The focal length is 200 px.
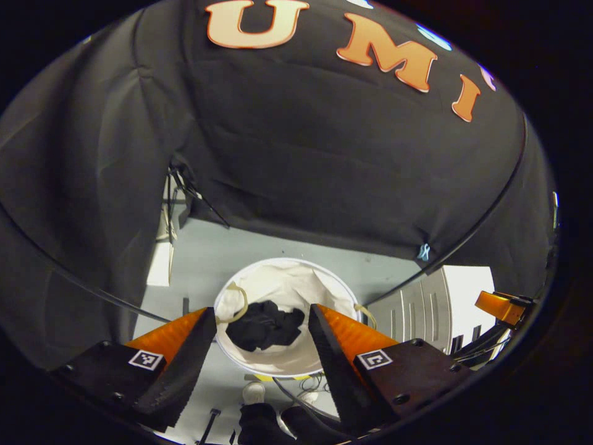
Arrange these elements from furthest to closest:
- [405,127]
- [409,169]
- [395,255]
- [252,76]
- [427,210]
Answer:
1. [395,255]
2. [427,210]
3. [409,169]
4. [405,127]
5. [252,76]

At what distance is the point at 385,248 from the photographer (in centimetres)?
122.8

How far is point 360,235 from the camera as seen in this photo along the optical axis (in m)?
1.140

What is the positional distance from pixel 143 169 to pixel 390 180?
3.349 feet

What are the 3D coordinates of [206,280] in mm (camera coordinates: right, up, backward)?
(-424, -320, -844)

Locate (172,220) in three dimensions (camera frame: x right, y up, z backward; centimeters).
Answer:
(-66.2, 1.5, -90.8)

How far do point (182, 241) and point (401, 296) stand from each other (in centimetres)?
118.6

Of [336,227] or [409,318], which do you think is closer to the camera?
[409,318]

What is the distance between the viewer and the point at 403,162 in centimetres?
72.9

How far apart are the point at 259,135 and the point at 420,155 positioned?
0.680 metres

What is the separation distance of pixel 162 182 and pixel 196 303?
0.646 m

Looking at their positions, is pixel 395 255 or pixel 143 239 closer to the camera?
pixel 143 239

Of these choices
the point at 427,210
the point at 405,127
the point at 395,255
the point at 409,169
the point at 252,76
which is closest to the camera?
the point at 252,76

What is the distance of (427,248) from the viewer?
3.829 ft

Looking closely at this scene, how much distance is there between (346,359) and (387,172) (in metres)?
0.856

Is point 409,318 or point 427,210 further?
point 427,210

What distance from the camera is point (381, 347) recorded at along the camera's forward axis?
0.086 m

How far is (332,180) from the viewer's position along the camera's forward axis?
2.732 feet

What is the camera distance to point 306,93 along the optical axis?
20.74 inches

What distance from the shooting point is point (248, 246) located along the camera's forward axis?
3.361 ft

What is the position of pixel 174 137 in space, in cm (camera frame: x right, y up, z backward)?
(-46.3, 39.0, -60.2)

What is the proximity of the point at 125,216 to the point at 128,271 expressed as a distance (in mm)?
285

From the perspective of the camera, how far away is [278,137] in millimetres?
671
